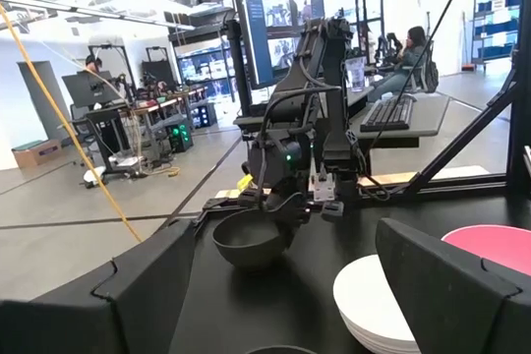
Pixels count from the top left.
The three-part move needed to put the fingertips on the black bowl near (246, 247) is 3.2 cm to the left, 23.6 cm down and 37.2 cm forward.
